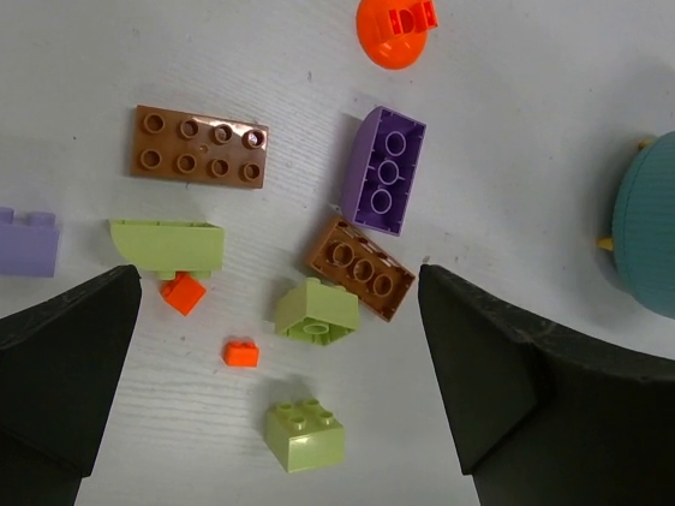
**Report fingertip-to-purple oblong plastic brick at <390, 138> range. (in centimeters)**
13.7 centimetres

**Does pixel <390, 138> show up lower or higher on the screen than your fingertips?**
higher

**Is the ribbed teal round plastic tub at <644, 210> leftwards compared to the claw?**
no

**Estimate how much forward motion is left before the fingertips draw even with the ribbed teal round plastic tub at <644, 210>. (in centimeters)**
12.5 centimetres

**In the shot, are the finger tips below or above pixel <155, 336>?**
above

